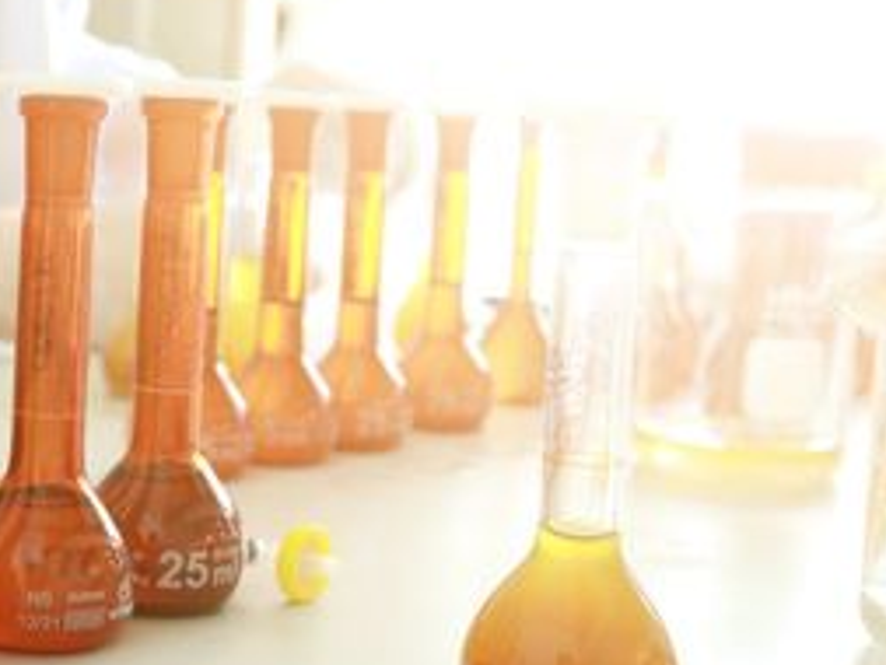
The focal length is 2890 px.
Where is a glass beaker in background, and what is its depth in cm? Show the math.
Location: (758, 313)
Opposite edges: (705, 463), (821, 138)
Apparent span = √((821 - 705)² + (463 - 138)²) = 345 px
Real span ≈ 10.4 cm
Depth = focal length · real span / apparent span = 2890 · 10.4 / 345 = 87.1 cm
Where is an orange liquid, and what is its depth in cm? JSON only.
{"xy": [572, 656], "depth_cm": 49.1}
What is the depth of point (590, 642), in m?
0.49
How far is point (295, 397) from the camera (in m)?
0.77
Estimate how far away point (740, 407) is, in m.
0.86
